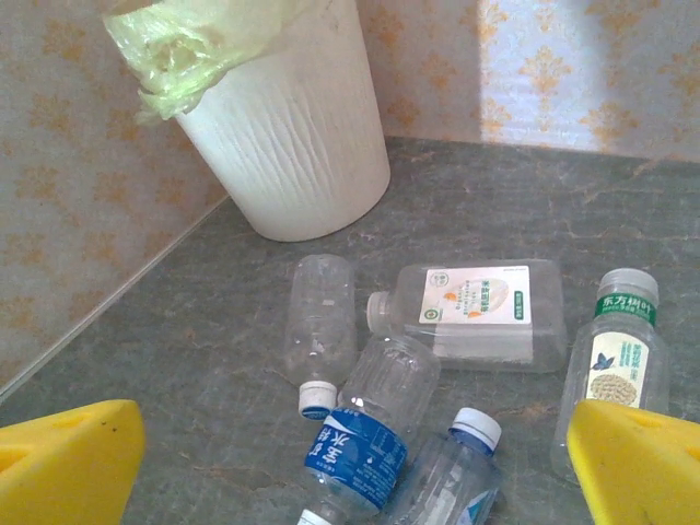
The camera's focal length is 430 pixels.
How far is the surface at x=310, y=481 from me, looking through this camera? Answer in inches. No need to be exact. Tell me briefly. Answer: Somewhere near 11 inches.
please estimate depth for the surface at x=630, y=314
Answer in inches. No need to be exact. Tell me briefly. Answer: I'd say 12 inches.
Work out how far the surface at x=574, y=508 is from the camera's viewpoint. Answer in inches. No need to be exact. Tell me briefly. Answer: Close to 11 inches.
